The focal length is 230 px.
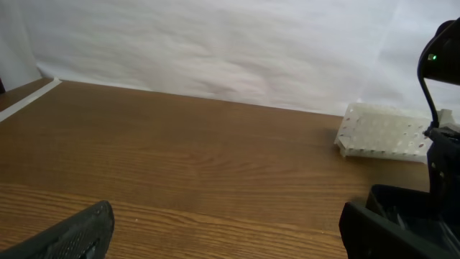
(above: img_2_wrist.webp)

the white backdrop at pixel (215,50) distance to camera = 0.582 m
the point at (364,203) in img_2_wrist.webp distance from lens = 0.351 m
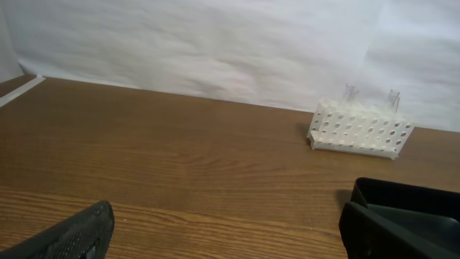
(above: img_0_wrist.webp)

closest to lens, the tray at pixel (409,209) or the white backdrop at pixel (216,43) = The tray
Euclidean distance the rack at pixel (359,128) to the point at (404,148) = 0.177 m
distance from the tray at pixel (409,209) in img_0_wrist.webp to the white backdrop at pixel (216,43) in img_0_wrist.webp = 0.500 m
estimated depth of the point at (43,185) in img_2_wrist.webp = 0.325 m
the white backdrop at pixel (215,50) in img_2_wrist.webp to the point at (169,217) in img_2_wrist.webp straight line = 0.424 m
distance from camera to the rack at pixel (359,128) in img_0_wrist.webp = 0.446 m
